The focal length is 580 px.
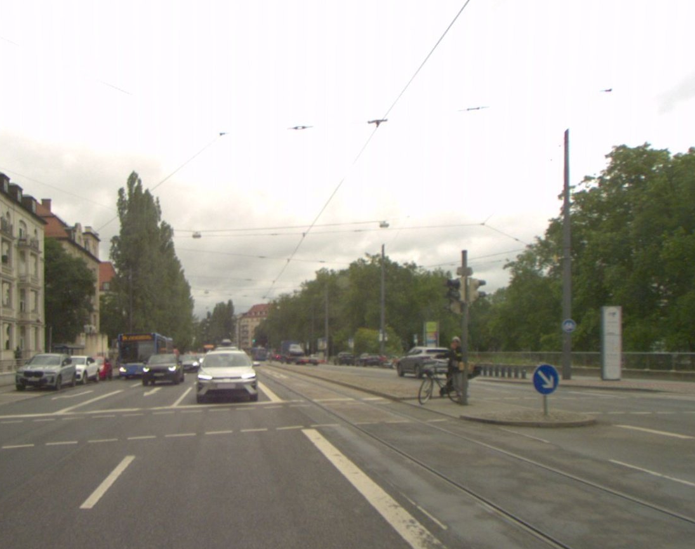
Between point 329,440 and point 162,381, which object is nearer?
point 329,440

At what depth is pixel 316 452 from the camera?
8820 mm

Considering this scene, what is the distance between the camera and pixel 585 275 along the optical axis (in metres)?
70.6

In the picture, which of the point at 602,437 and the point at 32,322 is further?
the point at 32,322

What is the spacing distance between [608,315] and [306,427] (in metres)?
20.6

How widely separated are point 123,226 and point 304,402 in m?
63.8

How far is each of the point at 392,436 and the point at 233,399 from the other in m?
8.54

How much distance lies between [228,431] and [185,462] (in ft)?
9.49

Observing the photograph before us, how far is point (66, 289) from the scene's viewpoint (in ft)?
201

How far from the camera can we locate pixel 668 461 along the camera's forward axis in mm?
8653

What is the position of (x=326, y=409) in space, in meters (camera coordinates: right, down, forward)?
(-0.65, 3.49, 14.86)

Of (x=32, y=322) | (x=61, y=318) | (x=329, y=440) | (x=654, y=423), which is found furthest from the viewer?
(x=61, y=318)

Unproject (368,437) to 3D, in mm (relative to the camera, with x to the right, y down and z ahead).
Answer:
(293, 2903, 10289)

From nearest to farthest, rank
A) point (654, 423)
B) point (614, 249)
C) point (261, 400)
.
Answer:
point (654, 423) < point (261, 400) < point (614, 249)

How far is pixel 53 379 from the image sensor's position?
22.6 meters

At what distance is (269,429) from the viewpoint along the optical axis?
1106cm

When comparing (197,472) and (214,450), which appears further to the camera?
(214,450)

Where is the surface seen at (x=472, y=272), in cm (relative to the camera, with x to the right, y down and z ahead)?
(280, 4, 1521)

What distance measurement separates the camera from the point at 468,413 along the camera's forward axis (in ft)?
46.1

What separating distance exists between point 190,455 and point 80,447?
93.1 inches

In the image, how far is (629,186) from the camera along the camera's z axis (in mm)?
71936

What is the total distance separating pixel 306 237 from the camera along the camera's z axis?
2118 cm

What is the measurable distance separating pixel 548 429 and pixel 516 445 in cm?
164
